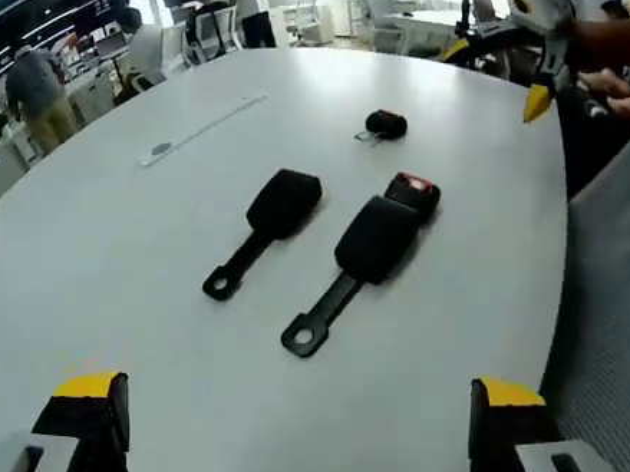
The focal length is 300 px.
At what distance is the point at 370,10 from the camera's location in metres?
2.165

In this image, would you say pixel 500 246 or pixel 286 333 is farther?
pixel 500 246

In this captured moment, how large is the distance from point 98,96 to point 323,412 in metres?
2.824

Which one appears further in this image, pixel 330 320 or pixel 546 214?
pixel 546 214

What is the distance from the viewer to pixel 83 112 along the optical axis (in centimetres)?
184.0

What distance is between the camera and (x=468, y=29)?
0.805m

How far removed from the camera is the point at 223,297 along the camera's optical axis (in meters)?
0.250

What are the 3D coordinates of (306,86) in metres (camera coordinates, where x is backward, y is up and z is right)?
(-0.571, 0.306, -0.014)

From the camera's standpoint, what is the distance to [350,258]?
0.244 metres

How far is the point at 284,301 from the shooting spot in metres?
0.247

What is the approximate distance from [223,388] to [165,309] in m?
0.096

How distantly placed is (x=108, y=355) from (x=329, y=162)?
328 mm

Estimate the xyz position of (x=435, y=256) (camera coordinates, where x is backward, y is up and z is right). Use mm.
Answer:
(-263, -18, 110)

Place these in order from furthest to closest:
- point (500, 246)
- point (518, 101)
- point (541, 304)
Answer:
1. point (518, 101)
2. point (500, 246)
3. point (541, 304)

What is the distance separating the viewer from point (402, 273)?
0.255 m

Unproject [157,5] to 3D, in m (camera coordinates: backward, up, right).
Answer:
(-3.060, 3.420, -2.264)

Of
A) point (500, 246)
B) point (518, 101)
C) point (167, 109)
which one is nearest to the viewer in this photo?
point (500, 246)

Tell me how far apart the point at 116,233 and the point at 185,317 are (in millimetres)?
178

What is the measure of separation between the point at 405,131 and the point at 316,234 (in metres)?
0.229

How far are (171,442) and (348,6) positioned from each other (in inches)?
197.81

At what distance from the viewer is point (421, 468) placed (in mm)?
147

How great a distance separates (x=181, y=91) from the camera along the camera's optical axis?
2.225 ft

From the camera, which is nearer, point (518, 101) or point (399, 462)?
point (399, 462)
